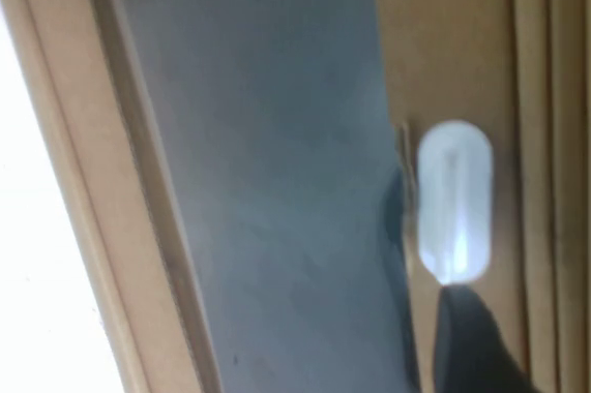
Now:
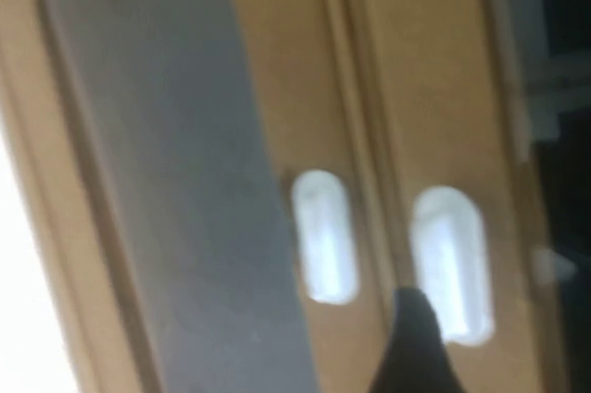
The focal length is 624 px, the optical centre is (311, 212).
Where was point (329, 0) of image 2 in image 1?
out of view
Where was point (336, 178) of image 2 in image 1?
[483, 130]
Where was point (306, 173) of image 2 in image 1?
[440, 122]
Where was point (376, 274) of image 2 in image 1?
[522, 253]
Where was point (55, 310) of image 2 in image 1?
[85, 270]
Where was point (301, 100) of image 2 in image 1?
[443, 22]
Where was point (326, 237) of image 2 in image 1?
[462, 206]
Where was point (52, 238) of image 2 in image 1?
[80, 186]
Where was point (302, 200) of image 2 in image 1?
[432, 157]
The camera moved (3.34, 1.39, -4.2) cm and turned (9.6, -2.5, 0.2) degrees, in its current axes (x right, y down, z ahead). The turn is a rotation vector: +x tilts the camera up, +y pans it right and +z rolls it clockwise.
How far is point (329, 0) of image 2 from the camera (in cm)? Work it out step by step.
Same point in image 1: out of view, so can't triangulate
Depth by eye ≈ 15.6 cm
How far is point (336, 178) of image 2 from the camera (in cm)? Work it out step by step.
Same point in image 1: (483, 130)
Lens distortion: small
With the camera's turn undone = (483, 130) rotated by (-9.6, 2.5, -0.2) degrees = (511, 234)
Parallax in x = 511 - 336 = 175 px
Pixels from centre = 511 - 311 = 200 px
Depth = (focal length * move right - pixels from centre * move ahead) / parallax = (624 * 3.34 - 200 * (-4.2)) / 175 = (2084.16 - (-840)) / 175 = 2924.16 / 175 = 16.7 cm
